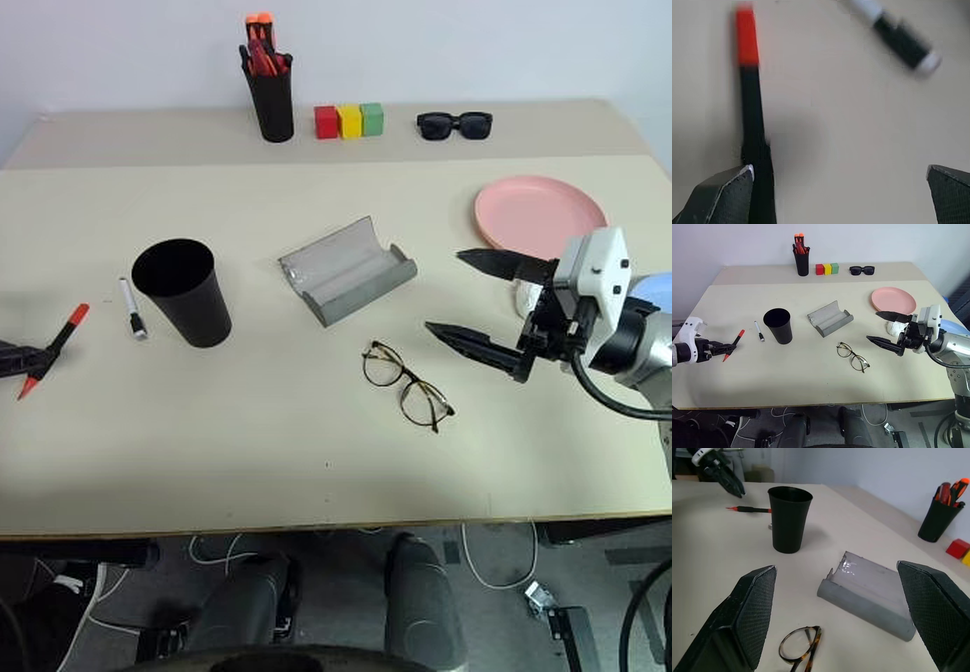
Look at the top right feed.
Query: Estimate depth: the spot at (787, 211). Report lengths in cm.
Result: About 13.6cm from the camera.
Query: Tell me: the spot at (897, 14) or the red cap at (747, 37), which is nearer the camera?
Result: The red cap at (747, 37) is in front.
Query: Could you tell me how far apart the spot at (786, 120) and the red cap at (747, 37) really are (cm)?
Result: My estimate is 4.4cm.
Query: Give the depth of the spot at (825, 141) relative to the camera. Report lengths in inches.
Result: I'd say 6.0in.
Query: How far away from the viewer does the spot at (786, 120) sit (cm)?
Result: Close to 15.1cm.
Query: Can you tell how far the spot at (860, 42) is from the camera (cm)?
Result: 17.7cm from the camera.
